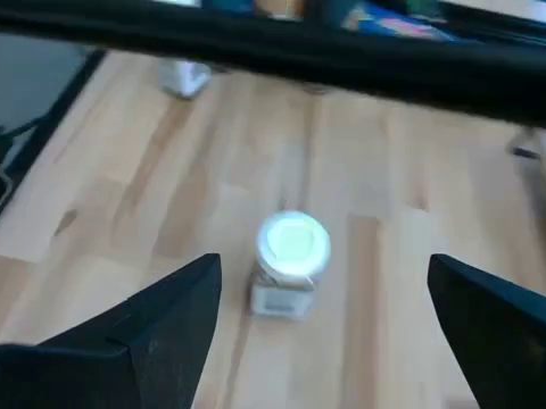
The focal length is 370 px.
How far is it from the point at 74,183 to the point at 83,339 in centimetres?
35.0

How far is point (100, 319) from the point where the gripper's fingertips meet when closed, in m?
0.063

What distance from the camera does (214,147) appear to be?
1.335ft

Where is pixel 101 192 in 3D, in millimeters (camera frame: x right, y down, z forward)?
(-166, -12, 365)

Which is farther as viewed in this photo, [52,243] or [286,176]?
[286,176]

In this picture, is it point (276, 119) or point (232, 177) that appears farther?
point (276, 119)

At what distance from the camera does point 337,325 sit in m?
0.313

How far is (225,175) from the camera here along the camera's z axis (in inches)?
15.29

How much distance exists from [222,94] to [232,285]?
24.4cm

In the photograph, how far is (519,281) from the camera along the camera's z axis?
34.9 cm

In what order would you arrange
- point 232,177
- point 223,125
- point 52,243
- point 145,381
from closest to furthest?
point 145,381 → point 52,243 → point 232,177 → point 223,125

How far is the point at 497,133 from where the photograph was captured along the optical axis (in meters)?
0.462

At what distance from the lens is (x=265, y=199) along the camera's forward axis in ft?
1.233

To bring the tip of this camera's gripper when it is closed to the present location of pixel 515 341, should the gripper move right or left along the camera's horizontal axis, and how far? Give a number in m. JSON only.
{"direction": "right", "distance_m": 0.030}

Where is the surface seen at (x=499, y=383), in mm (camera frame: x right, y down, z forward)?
(47, 37, 72)

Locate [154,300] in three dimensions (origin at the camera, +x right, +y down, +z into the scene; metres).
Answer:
(-0.024, 0.019, 0.076)

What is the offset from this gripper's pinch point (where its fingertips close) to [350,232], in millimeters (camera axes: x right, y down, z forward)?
(62, 9, 255)

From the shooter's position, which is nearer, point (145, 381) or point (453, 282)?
point (145, 381)

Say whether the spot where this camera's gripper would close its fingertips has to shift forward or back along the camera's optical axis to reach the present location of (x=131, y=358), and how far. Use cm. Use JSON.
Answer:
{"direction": "back", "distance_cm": 4.9}

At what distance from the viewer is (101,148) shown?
393mm

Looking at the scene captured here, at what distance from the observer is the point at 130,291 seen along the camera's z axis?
0.315 meters

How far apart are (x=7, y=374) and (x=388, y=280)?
1.099 ft

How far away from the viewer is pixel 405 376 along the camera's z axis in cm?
29.4

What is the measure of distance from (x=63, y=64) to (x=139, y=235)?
0.264 m

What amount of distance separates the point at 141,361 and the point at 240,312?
0.258 meters

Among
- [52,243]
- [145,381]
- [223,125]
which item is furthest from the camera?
[223,125]

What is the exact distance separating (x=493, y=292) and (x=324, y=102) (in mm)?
414
